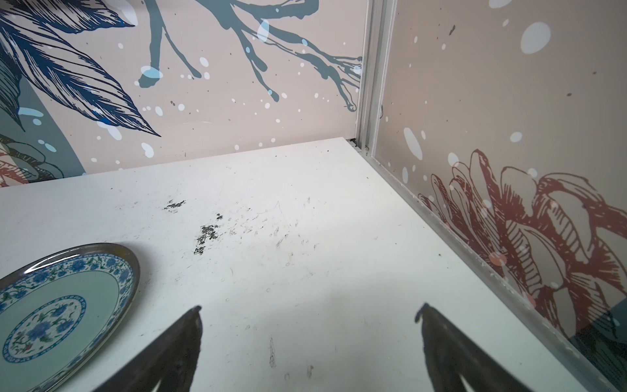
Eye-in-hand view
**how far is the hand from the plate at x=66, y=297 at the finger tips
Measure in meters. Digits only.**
0.274

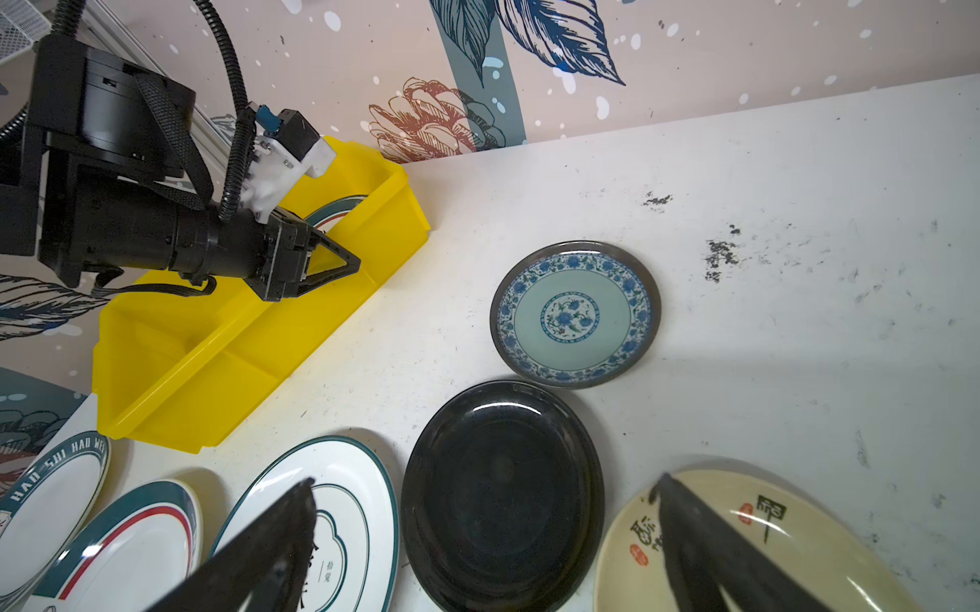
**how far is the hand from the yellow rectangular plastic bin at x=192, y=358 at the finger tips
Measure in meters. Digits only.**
0.350

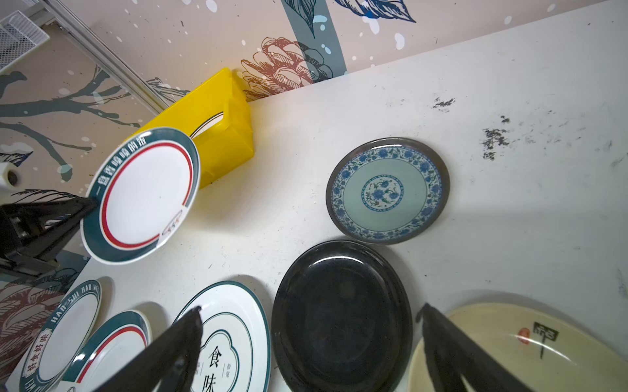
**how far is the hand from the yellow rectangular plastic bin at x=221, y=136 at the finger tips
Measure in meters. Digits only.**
0.389

